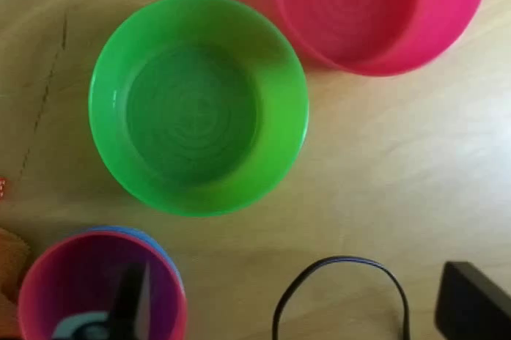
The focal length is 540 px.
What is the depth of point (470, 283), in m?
0.141
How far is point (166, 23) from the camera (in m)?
0.302
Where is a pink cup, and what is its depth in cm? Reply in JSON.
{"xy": [64, 276], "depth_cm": 26.2}
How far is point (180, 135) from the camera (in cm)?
33.6
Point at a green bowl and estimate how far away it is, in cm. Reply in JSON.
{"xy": [114, 109], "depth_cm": 31.9}
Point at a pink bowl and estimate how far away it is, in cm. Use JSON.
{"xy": [451, 9], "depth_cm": 30.9}
